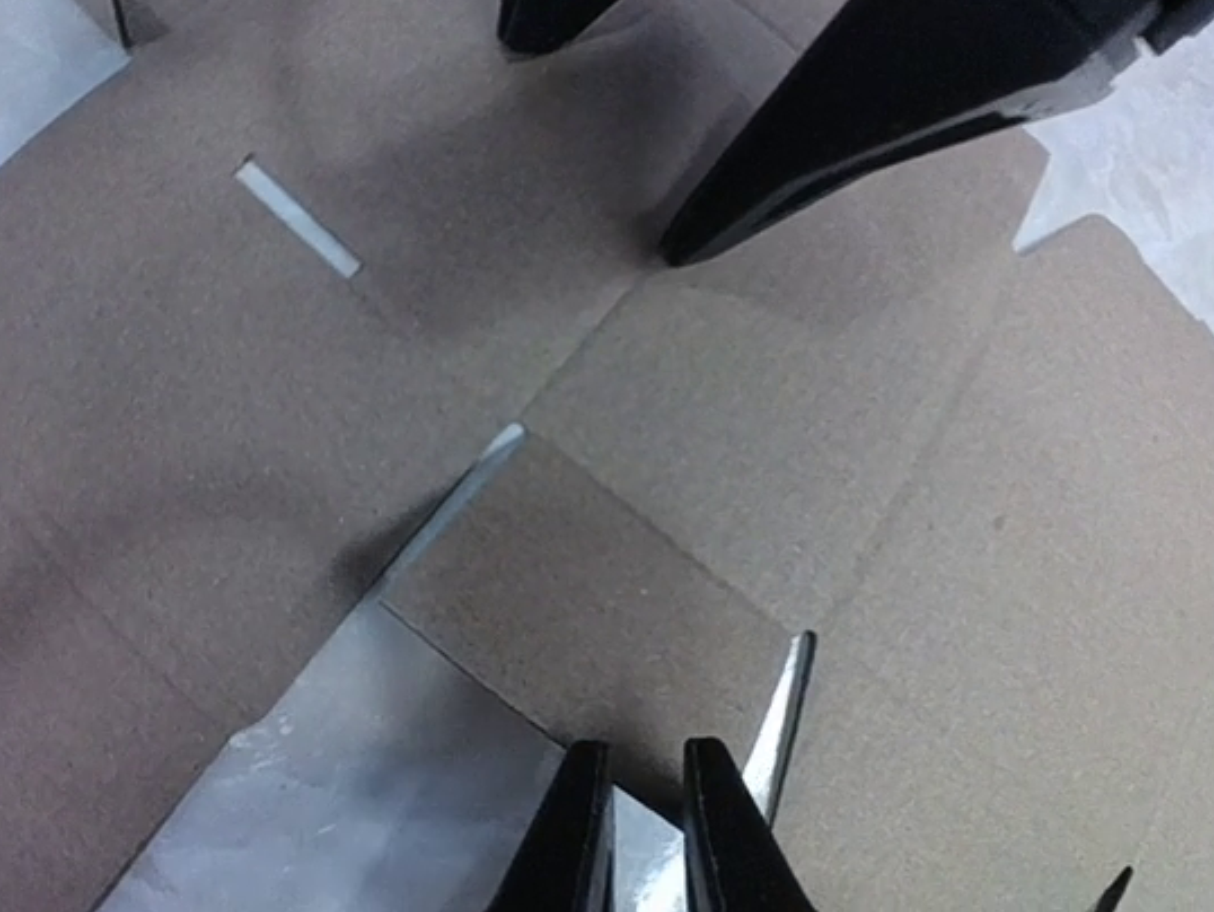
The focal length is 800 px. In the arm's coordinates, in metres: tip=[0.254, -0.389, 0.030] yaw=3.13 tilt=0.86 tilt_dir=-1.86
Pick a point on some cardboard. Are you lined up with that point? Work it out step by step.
Cardboard: pixel (896, 439)
Going straight down, the gripper lands at: (605, 752)
Gap right in the picture ≈ 0.057 m
Gap up in the picture ≈ 0.053 m
Picture right, in the arm's axes = (cos(yaw), sin(yaw)) = (cos(3.13), sin(3.13)) = (-1.000, 0.012)
Picture up, in the arm's axes = (-sin(yaw), cos(yaw)) = (-0.012, -1.000)
Move = gap right × picture right + gap up × picture up = 0.057 × (-1.000, 0.012) + 0.053 × (-0.012, -1.000) = (-0.058, -0.052) m
Goal = tip + move = (0.254, -0.389) + (-0.058, -0.052) = (0.196, -0.441) m
Distance to move = √((-0.058)² + (-0.052)²) = 0.078 m
Lined up (within 0.02 m)? 0.078 ≥ 0.02, so no
